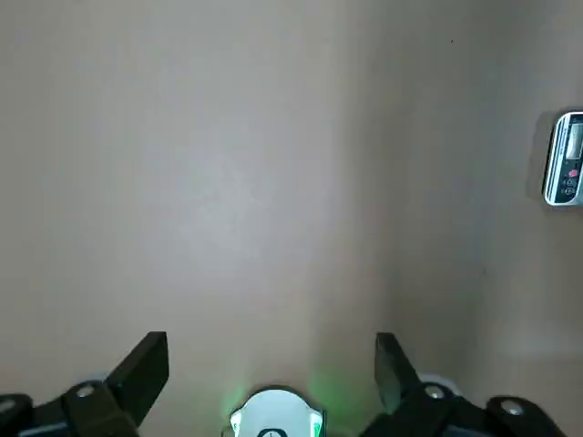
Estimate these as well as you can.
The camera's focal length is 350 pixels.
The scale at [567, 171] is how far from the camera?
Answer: 567 mm
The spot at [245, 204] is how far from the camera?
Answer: 612 mm
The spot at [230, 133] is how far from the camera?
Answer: 579 mm
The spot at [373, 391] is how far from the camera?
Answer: 715 mm
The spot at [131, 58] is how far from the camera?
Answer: 549 mm
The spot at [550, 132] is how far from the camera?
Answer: 566 mm
